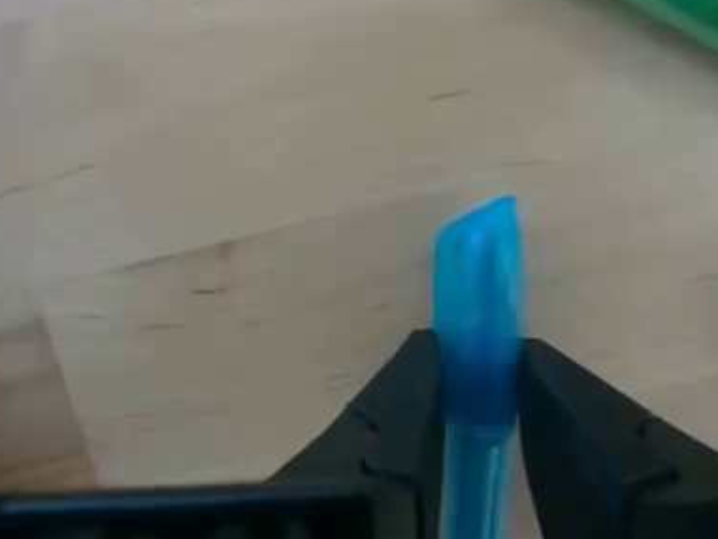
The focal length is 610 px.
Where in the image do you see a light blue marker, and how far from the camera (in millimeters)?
[479, 289], 87 millimeters

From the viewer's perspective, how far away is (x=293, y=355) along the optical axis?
9.9 cm

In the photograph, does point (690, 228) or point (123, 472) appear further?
point (123, 472)

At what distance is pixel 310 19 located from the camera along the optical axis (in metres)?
0.088

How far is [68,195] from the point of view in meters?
0.099

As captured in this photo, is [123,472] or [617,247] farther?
[123,472]

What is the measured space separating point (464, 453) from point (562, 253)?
0.034 metres

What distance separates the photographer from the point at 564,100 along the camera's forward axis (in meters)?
0.084

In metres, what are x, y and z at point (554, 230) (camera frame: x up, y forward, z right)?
(0.006, 0.088, 0.029)

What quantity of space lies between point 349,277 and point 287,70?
32 millimetres

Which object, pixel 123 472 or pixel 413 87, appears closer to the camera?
pixel 413 87

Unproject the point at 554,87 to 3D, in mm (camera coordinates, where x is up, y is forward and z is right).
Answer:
(26, 84, 28)

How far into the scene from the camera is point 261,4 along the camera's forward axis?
0.290 ft

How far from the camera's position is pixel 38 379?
0.351 ft

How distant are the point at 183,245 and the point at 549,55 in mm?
62

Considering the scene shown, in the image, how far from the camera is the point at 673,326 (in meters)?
0.089

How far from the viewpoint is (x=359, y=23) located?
8.7cm

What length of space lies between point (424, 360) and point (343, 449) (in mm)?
26
